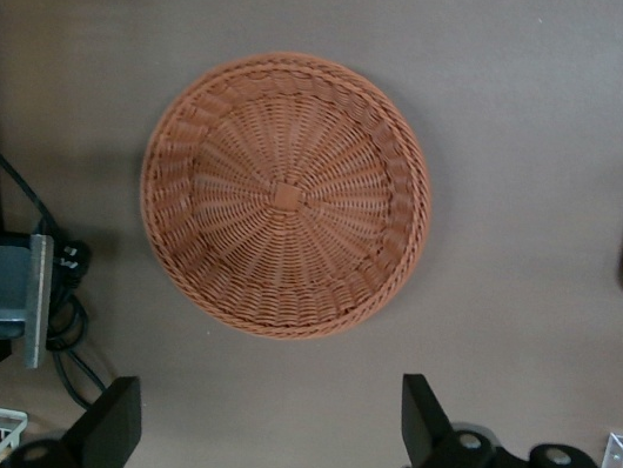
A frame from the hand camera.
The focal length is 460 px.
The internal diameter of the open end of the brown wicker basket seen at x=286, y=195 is 273 mm.
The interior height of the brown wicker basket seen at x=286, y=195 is 43 mm.
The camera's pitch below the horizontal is 73 degrees.
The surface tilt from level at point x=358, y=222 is 1 degree.
